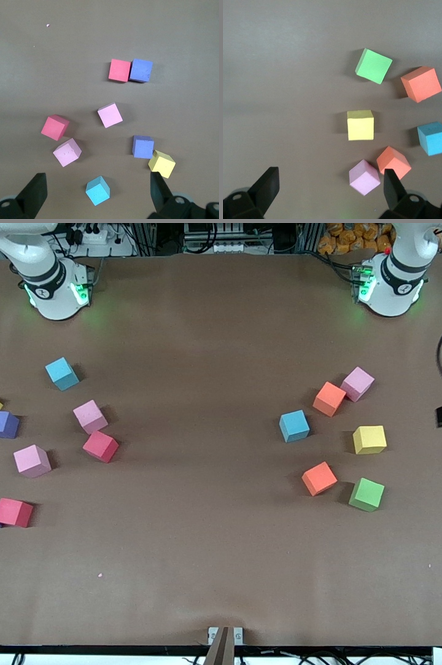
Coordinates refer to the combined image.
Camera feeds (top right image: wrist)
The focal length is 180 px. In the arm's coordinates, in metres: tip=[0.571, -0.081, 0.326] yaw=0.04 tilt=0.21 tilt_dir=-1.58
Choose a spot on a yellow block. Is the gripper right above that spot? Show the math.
Yellow block: at (359, 124)
Spot straight below the gripper: (340, 97)
Offset right in the picture ≈ 0.050 m
Offset up in the picture ≈ -0.056 m
Picture right, in the arm's axes = (cos(yaw), sin(yaw)) = (cos(0.04), sin(0.04)) = (0.999, 0.040)
Picture up, in the arm's axes = (-sin(yaw), cos(yaw)) = (-0.040, 0.999)
Move = offset right × picture right + offset up × picture up = 0.050 × (0.999, 0.040) + (-0.056) × (-0.040, 0.999) = (0.052, -0.054) m
Target = tip + move = (0.571, -0.081) + (0.052, -0.054) = (0.623, -0.135) m
Distance to move = √(0.052² + (-0.054)²) = 0.075 m
Lined up (within 0.02 m)? 0.075 ≥ 0.02, so no
